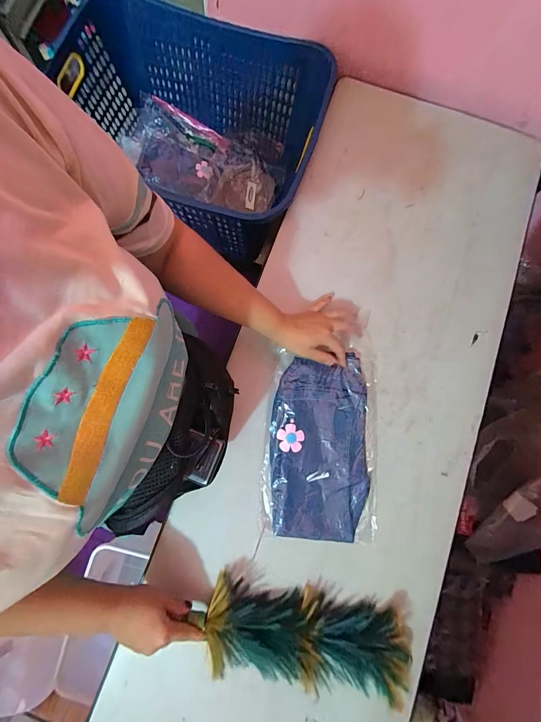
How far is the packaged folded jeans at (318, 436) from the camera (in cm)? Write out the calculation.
Edge pixels: (313, 362), (318, 540)
Real span ~ 29.8 cm
Span in pixels = sqrt((318 - 313)**2 + (540 - 362)**2) = 178 px
Focal length ~ 310 px
Distance from the camera = focal length * real span / span in pixels = 310 * 29.8 / 178 = 51.9 cm
